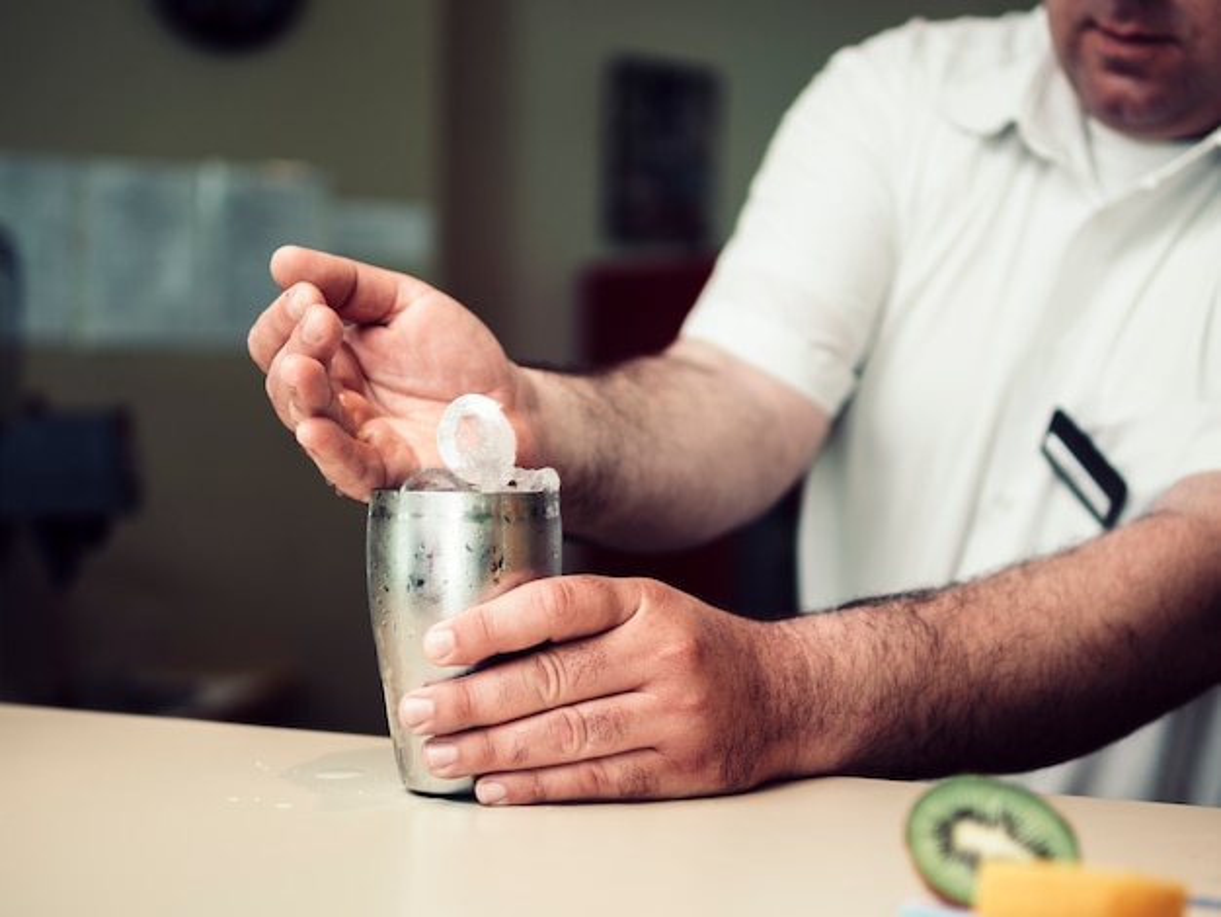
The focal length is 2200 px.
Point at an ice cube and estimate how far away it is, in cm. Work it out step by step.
Location: (476, 441)
Edge pixels: (459, 398), (496, 488)
Span in the image = √((496 − 459)² + (488 − 398)²) = 97 px
Real span ≈ 3.8 cm
Distance from the camera = focal length × real span / span in the image = 2200 × 3.8 / 97 = 86.2 cm
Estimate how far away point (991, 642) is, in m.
0.983
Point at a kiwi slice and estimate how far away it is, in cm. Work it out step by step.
Location: (982, 832)
Edge pixels: (907, 839), (1065, 822)
Span in the image = √((1065 − 907)² + (839 − 822)²) = 159 px
Real span ≈ 5.1 cm
Distance from the camera = focal length × real span / span in the image = 2200 × 5.1 / 159 = 70.6 cm
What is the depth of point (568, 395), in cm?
113.9
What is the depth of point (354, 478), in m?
0.941
